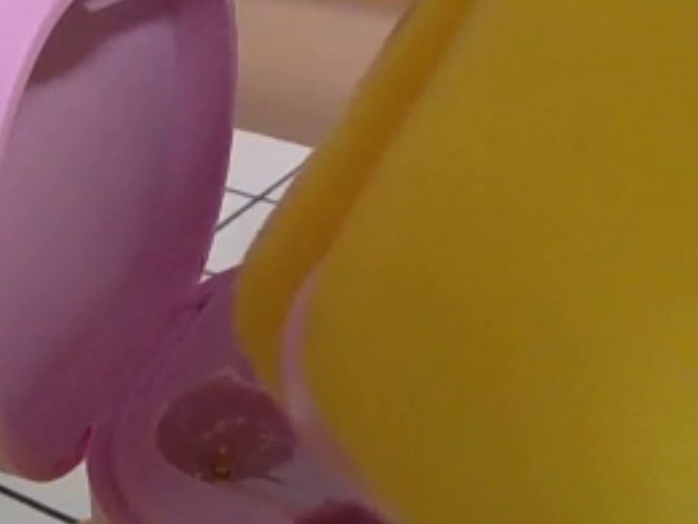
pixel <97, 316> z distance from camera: 9.9 centimetres.
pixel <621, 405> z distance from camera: 4.0 centimetres.
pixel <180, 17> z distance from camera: 10.6 centimetres.
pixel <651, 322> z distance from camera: 3.9 centimetres.
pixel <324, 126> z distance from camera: 83.8 centimetres.
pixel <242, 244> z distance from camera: 64.4 centimetres.
